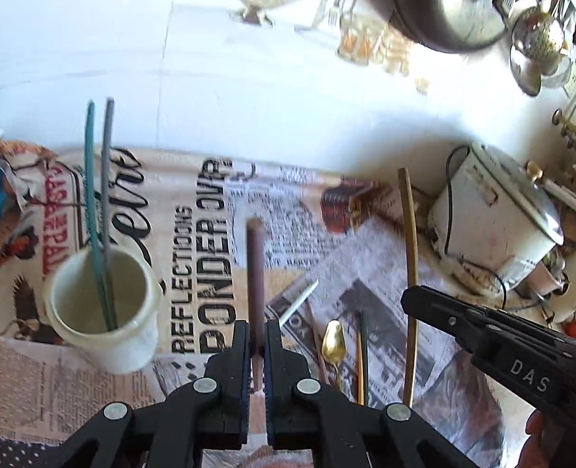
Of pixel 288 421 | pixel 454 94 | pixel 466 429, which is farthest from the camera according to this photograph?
pixel 454 94

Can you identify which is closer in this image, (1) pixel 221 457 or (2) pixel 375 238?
(1) pixel 221 457

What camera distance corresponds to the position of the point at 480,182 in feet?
1.286

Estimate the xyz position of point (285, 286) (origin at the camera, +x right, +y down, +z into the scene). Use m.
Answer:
(-0.003, 0.063, 0.348)

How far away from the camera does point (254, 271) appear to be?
0.373 feet

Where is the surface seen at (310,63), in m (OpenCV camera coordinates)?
(0.034, -0.226, 0.338)

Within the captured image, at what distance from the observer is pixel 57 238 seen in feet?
0.921

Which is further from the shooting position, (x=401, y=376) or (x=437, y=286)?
(x=437, y=286)

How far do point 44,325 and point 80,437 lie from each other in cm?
26.3

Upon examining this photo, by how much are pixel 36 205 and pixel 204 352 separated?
1.062 ft

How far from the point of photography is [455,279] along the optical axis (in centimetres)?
47.8

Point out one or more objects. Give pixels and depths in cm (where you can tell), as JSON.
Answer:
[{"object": "white rice cooker", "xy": [499, 221], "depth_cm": 37.3}, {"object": "newspaper-print cloth", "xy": [206, 217], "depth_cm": 38.5}, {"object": "mauve-brown chopstick", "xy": [256, 273], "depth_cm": 11.4}, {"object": "white cup", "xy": [124, 349]}]

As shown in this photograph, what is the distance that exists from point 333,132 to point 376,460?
43.1 centimetres

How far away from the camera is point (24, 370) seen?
0.553 feet

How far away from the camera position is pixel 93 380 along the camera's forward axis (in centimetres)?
19.8

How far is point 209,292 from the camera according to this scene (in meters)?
0.308

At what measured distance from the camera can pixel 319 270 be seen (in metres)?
0.383

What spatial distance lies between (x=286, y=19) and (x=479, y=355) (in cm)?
37.4
